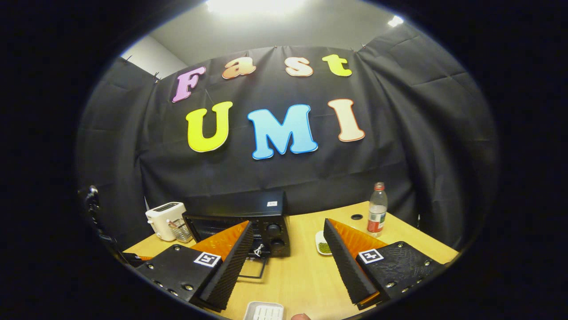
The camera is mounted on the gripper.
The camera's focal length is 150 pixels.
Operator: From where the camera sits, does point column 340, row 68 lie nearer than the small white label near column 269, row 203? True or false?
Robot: false
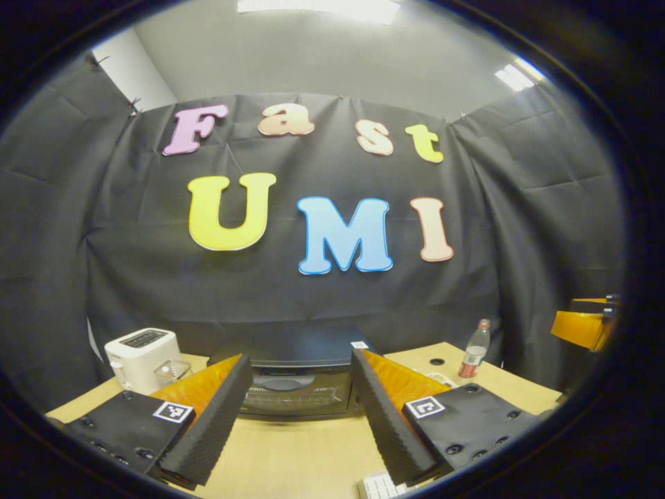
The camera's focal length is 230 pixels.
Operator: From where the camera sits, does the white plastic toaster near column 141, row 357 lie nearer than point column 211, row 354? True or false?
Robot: true
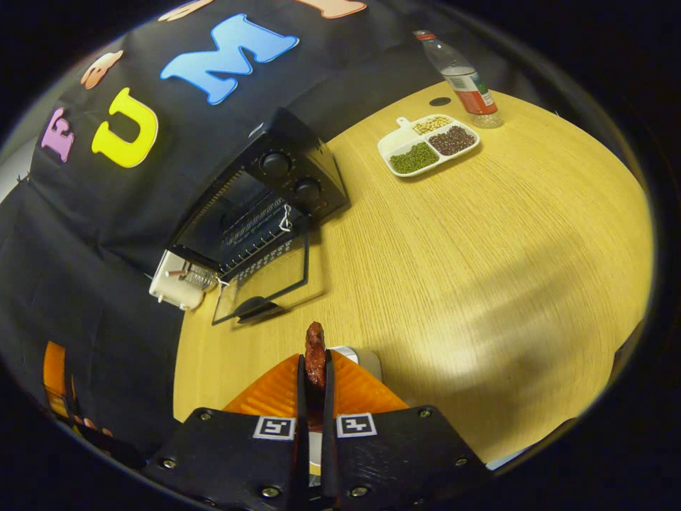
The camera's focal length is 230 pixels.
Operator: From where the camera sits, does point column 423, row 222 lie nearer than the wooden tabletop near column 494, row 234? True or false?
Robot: false
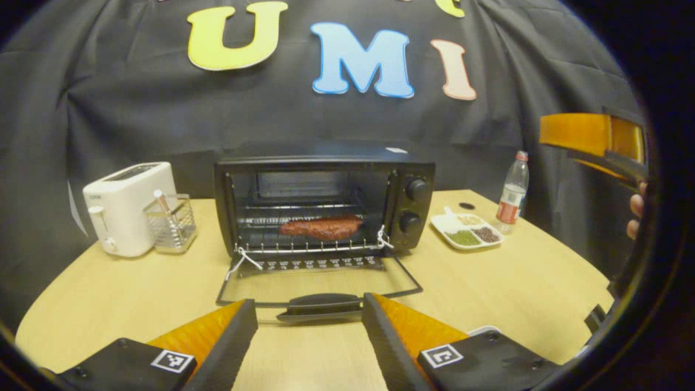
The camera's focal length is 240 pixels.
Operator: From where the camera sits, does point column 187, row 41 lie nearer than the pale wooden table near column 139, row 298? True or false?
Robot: false
